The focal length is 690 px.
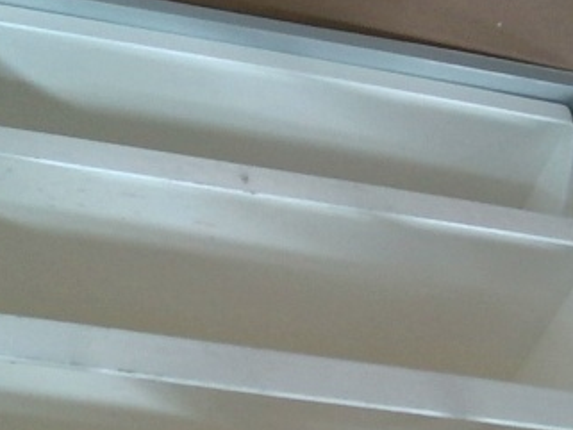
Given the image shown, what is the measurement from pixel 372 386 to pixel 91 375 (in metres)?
0.068

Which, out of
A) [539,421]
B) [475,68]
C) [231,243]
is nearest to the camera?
[539,421]

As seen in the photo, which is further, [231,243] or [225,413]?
[231,243]

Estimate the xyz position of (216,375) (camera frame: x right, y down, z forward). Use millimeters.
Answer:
(-17, 39, 170)

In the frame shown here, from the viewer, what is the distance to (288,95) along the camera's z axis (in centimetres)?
26.8

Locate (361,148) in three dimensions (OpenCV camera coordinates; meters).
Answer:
(0.030, -0.026, 0.278)

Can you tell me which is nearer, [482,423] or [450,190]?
[482,423]

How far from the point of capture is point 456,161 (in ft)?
0.906

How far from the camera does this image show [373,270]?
232 mm

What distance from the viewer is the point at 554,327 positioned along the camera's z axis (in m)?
0.233

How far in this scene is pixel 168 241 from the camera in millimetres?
236

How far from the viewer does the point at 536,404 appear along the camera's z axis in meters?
0.172

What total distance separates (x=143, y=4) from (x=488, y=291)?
6.52 inches

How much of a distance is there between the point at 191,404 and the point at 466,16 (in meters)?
0.179

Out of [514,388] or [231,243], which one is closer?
[514,388]

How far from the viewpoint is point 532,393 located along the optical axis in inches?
6.84

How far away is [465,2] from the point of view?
26.0 centimetres

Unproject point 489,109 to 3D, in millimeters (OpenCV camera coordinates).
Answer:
(78, -40, 261)

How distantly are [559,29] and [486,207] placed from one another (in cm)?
9.0

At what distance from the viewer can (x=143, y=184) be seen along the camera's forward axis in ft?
0.723

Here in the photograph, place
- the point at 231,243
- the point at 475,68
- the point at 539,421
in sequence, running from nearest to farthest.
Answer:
the point at 539,421
the point at 231,243
the point at 475,68

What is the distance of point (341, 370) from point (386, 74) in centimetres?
13.3

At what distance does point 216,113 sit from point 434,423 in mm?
155
